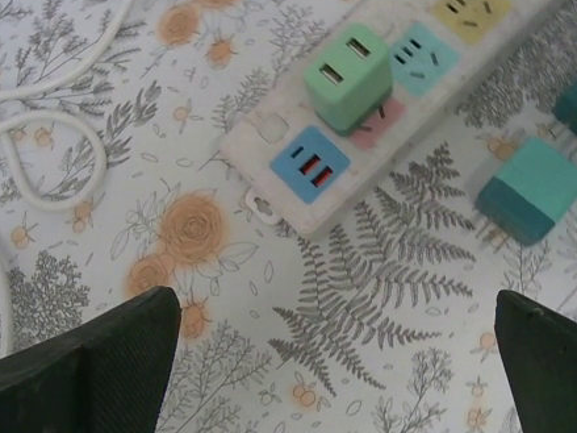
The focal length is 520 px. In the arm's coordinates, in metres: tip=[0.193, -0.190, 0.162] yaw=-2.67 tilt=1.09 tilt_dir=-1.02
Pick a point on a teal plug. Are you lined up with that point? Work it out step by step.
Teal plug: at (348, 82)
Going straight down, the gripper lands at: (373, 322)
Gap right in the image ≈ -0.005 m
Gap up in the image ≈ 0.108 m
Image right, in the arm's axes = (cos(yaw), sin(yaw)) = (cos(-2.67), sin(-2.67)) = (-0.891, -0.454)
Image up, in the arm's axes = (-sin(yaw), cos(yaw)) = (0.454, -0.891)
Move = gap right · image right + gap up · image up = -0.005 · (-0.891, -0.454) + 0.108 · (0.454, -0.891) = (0.053, -0.094) m
Goal = tip + move = (0.193, -0.190) + (0.053, -0.094) = (0.246, -0.284) m
Distance to move = √(0.053² + (-0.094)²) = 0.108 m
Lined up (within 0.02 m)? 0.108 ≥ 0.02, so no
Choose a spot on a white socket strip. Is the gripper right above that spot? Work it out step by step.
White socket strip: at (404, 1)
Going straight down, the gripper lands at: (373, 322)
Gap right in the image ≈ 0.022 m
Gap up in the image ≈ 0.180 m
Image right, in the arm's axes = (cos(yaw), sin(yaw)) = (cos(-2.67), sin(-2.67)) = (-0.891, -0.454)
Image up, in the arm's axes = (-sin(yaw), cos(yaw)) = (0.454, -0.891)
Move = gap right · image right + gap up · image up = 0.022 · (-0.891, -0.454) + 0.180 · (0.454, -0.891) = (0.062, -0.170) m
Goal = tip + move = (0.193, -0.190) + (0.062, -0.170) = (0.255, -0.360) m
Distance to move = √(0.062² + (-0.170)²) = 0.181 m
Lined up (within 0.02 m)? 0.181 ≥ 0.02, so no
